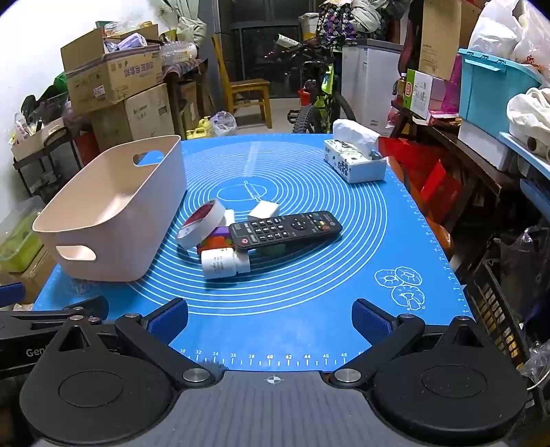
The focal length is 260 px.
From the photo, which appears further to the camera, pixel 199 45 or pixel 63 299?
pixel 199 45

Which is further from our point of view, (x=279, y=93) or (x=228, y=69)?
(x=279, y=93)

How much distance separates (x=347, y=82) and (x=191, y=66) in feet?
3.554

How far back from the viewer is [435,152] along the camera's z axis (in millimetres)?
960

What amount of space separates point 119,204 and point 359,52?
1.601 metres

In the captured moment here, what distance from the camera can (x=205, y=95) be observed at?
71.67 inches

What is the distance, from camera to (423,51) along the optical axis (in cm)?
80.0

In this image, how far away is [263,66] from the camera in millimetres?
2679

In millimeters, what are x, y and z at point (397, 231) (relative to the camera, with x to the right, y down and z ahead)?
(199, -16, 380)

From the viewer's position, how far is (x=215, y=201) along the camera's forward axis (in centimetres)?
35.5

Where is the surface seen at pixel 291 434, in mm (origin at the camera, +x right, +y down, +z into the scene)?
(3, 38, 40)

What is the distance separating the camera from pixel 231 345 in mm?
258

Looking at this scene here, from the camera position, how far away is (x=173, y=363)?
0.201ft

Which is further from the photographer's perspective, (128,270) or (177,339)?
(128,270)

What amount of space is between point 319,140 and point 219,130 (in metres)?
1.351

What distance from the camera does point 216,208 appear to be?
1.136 ft

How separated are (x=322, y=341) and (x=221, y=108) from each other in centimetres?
242.0

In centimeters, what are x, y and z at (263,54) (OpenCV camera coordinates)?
(-12.9, -231.9, 256.4)

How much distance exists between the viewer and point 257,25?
225.0 centimetres

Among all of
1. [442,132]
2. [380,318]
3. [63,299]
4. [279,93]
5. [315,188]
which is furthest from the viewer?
[279,93]

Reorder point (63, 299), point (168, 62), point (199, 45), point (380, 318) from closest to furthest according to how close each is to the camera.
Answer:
point (380, 318) → point (63, 299) → point (168, 62) → point (199, 45)

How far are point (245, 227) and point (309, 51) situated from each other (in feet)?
4.581

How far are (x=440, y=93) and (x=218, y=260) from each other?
3.624ft
